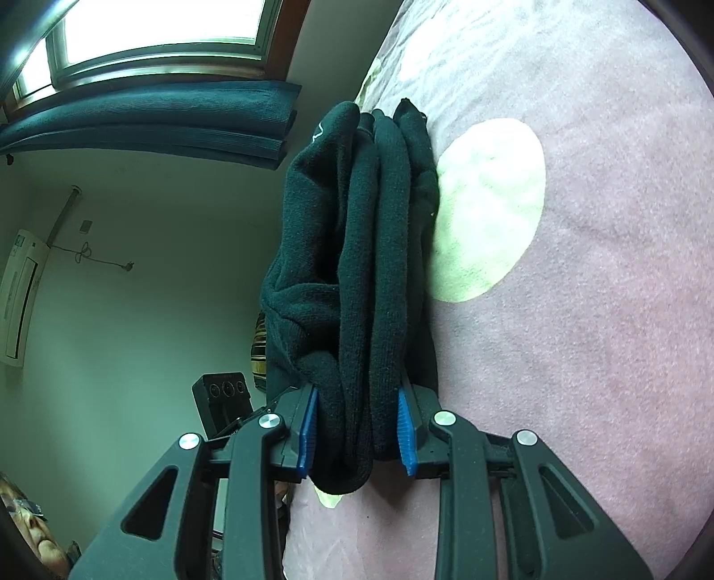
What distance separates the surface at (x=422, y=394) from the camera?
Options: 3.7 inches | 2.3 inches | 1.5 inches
3.7 inches

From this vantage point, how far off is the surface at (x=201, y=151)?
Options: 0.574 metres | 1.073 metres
0.574 metres

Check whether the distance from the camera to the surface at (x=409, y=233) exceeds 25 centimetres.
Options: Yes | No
No

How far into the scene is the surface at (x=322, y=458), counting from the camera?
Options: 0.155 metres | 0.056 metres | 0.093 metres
0.093 metres

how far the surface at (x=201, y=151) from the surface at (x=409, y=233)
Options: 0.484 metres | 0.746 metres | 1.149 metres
0.746 metres

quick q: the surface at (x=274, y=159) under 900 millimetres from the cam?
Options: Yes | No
Yes

